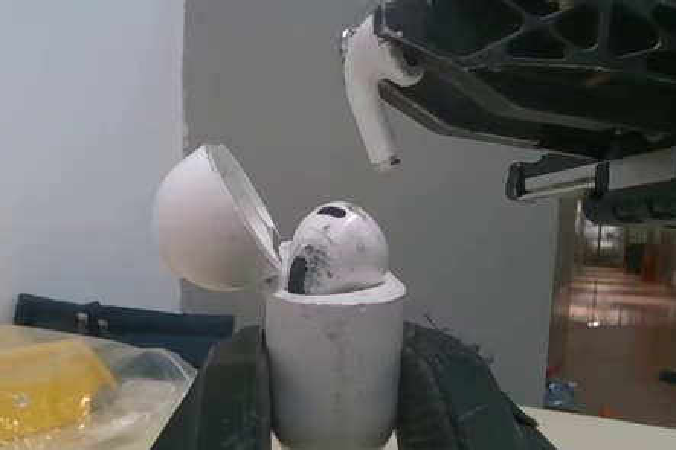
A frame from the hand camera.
width of the lid at (214, 231) - 0.016 meters.
the lid at (214, 231) camera depth - 0.083 meters.
